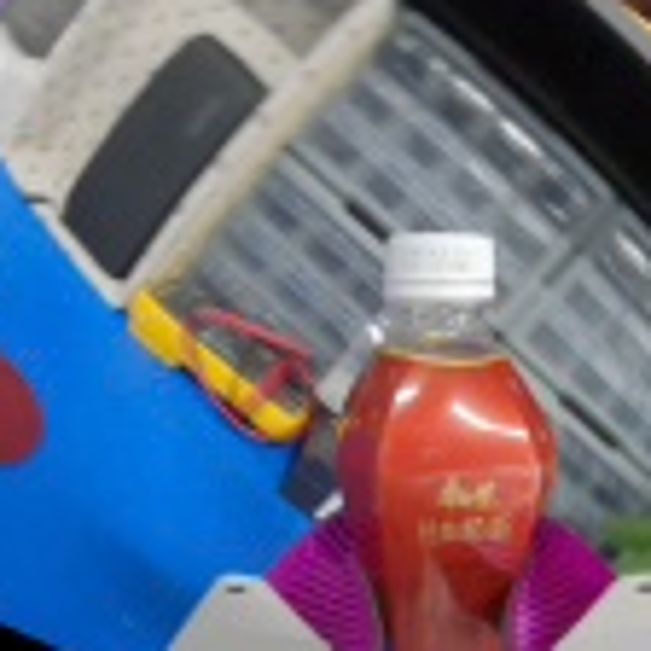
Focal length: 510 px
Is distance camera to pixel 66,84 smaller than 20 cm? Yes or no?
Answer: No.
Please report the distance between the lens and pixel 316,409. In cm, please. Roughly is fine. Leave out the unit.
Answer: 47
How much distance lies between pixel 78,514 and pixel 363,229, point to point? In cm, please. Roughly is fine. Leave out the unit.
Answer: 35
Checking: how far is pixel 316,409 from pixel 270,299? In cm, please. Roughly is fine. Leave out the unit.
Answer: 12
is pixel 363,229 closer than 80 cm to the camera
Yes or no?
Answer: Yes.
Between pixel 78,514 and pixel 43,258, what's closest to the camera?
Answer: pixel 78,514
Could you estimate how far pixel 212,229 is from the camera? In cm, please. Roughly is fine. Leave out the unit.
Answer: 48
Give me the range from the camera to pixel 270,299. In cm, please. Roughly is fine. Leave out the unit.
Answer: 51
